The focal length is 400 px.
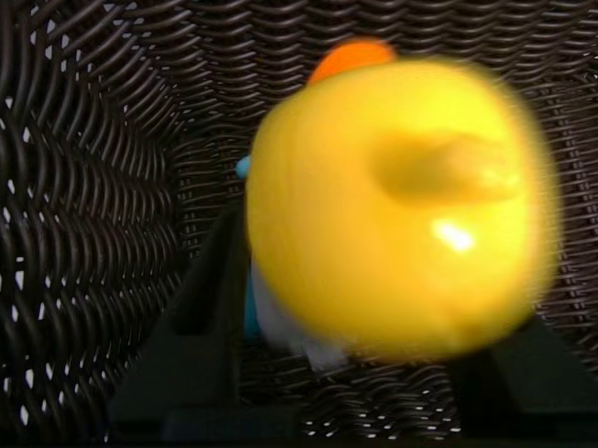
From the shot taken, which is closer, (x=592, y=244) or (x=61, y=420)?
(x=61, y=420)

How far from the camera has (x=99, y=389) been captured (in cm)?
12.1

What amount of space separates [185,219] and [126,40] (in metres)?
0.08

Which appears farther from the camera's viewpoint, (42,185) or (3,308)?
(42,185)

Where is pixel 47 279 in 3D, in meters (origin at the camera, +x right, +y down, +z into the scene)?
(-0.068, 0.015, 0.109)

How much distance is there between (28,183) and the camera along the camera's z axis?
0.11 meters

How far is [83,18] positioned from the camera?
12.3 cm

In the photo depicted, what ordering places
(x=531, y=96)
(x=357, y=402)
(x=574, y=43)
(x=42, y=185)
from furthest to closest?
(x=531, y=96)
(x=574, y=43)
(x=357, y=402)
(x=42, y=185)

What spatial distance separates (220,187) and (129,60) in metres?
0.07

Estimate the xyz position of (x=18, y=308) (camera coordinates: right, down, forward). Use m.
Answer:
(-0.068, 0.021, 0.097)

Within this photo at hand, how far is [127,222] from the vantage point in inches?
6.05

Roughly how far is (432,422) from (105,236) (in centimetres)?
13.5

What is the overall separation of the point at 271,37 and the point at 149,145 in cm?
7.0

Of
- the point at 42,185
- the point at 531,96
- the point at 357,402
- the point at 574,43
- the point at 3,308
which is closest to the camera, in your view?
the point at 3,308

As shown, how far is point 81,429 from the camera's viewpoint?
0.359ft

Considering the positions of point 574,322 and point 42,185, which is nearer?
point 42,185

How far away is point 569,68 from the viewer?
0.20 metres

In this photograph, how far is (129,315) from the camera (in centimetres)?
14.3

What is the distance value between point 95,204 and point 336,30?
10.8 centimetres

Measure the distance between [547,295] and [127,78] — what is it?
20.7cm

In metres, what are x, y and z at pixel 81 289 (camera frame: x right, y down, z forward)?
(-0.066, 0.020, 0.121)

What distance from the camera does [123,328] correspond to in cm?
13.8

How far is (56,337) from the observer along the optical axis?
0.355 feet
